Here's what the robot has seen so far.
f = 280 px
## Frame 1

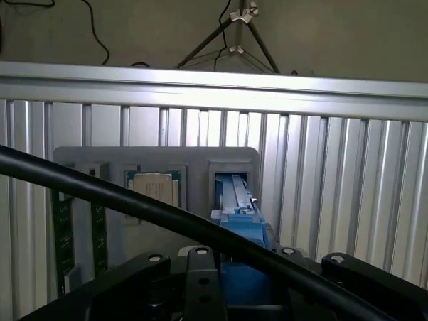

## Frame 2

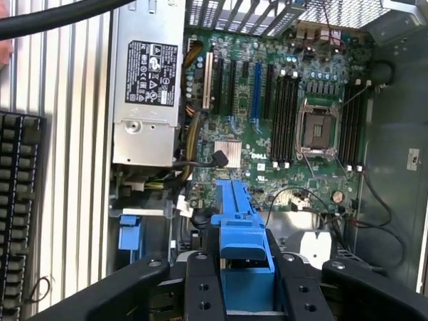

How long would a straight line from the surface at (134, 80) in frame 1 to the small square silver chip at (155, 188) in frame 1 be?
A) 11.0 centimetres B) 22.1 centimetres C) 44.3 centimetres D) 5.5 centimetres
A) 11.0 centimetres
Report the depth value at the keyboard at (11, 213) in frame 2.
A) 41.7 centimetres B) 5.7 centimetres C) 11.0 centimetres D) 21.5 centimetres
A) 41.7 centimetres
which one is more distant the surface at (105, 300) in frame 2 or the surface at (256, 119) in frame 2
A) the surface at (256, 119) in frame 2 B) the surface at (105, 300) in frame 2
A) the surface at (256, 119) in frame 2
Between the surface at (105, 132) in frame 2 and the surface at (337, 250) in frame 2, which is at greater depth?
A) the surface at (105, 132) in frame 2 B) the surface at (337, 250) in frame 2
B) the surface at (337, 250) in frame 2
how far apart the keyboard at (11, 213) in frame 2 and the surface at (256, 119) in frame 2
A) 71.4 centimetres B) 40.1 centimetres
B) 40.1 centimetres
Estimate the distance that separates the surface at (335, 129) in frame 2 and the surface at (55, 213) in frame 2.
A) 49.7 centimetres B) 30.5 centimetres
A) 49.7 centimetres
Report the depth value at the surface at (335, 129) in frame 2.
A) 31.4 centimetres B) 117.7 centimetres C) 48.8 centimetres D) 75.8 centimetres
C) 48.8 centimetres
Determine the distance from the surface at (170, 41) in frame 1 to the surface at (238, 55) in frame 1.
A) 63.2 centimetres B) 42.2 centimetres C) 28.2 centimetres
C) 28.2 centimetres
